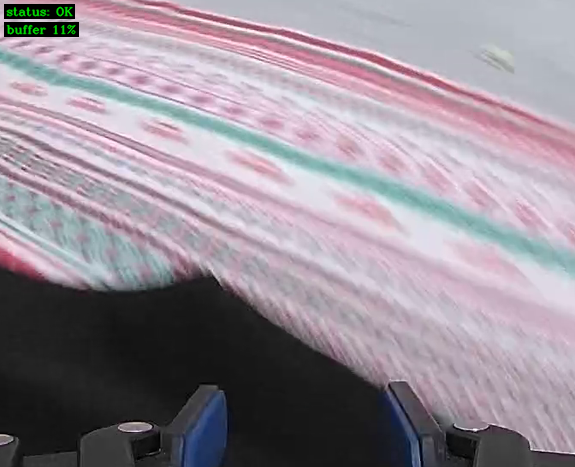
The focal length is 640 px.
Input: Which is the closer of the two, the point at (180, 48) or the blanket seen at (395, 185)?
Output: I'd say the blanket seen at (395, 185).
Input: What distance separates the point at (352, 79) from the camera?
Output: Maybe 46.0 cm.
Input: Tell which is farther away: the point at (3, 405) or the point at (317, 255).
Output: The point at (317, 255), by depth.
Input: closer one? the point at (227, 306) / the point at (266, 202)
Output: Pretty sure it's the point at (227, 306).
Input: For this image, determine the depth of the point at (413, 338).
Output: 27.1 cm.
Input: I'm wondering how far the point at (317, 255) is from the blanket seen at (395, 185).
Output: About 7.7 cm apart.
